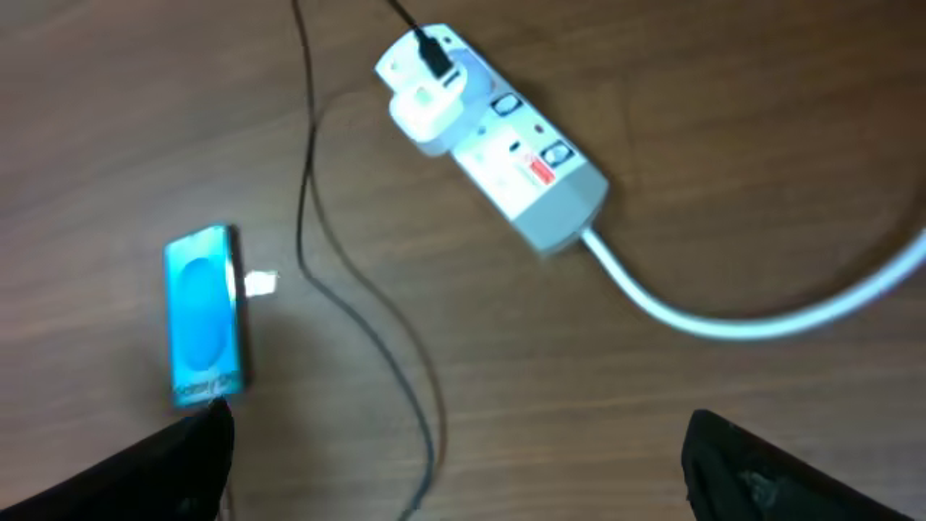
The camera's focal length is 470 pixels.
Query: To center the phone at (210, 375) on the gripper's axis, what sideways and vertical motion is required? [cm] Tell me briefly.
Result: Go 19.9 centimeters to the left and 16.7 centimeters down.
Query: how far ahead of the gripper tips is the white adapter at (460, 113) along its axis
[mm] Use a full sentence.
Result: The remaining forward travel before the fingers are even with the white adapter at (460, 113) is 252 millimeters.
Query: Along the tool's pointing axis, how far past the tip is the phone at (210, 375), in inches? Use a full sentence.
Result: To be level with the phone at (210, 375), the gripper must still advance 8.9 inches.
